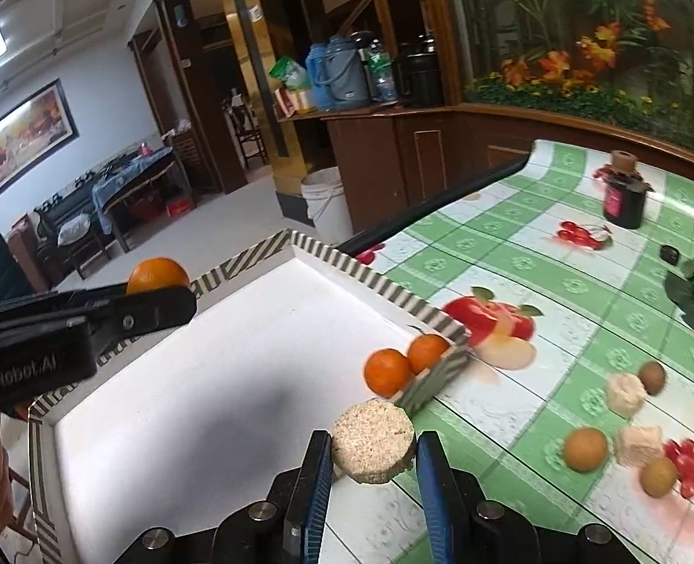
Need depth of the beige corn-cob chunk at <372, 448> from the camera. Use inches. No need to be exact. Approximately 4 in.
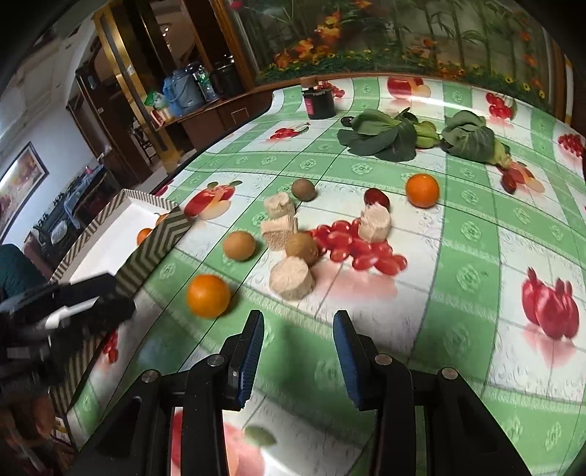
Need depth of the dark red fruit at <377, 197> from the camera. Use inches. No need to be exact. Approximately 7 in.
